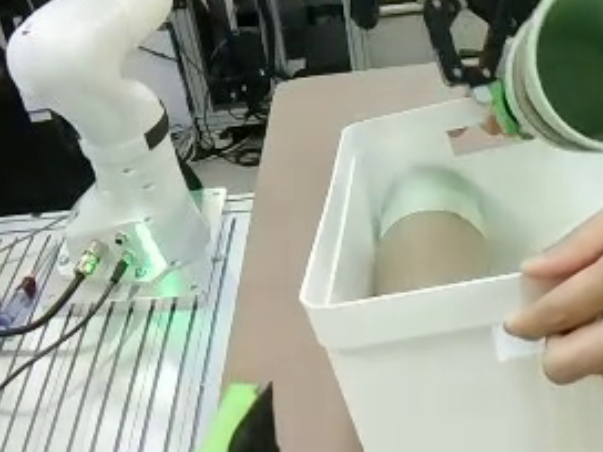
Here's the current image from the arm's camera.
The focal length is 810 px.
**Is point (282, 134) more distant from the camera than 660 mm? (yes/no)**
yes

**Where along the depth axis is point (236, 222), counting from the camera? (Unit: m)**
Somewhere near 1.202 m.

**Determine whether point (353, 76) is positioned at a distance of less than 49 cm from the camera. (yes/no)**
no

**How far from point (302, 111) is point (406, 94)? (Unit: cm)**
Roughly 15.3 cm in a straight line.

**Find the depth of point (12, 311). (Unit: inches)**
Approximately 43.6 in.

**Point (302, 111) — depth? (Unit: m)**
That's 1.142 m.

